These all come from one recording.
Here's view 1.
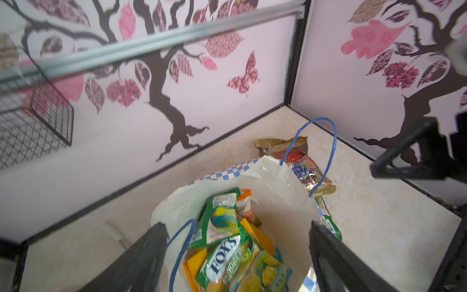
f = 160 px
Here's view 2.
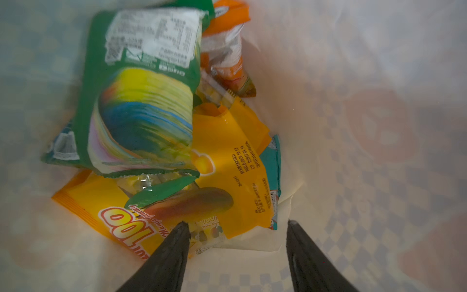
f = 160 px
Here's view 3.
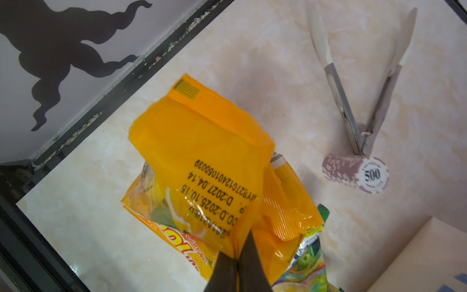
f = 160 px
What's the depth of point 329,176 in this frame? Around 24.1 cm
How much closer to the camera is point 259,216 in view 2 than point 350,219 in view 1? 31.8 cm
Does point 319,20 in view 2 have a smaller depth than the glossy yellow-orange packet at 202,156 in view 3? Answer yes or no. No
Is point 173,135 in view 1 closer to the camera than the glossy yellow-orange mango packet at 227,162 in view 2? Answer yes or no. No
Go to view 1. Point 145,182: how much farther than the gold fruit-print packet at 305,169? Around 8.6 cm
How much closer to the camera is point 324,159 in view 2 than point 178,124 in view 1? 45.0 cm
